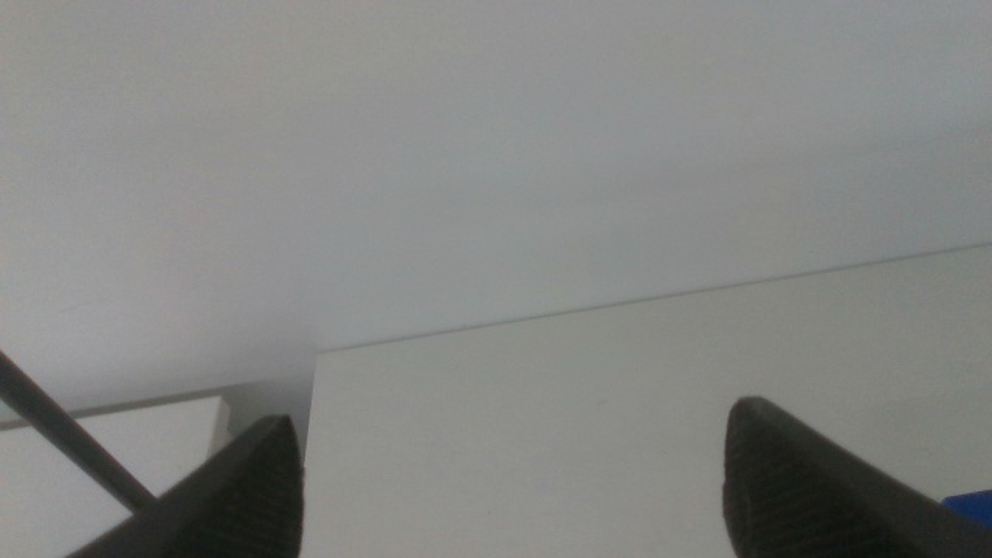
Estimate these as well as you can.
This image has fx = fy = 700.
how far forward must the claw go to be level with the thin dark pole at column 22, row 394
around 29 cm
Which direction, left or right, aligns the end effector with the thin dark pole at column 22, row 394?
left
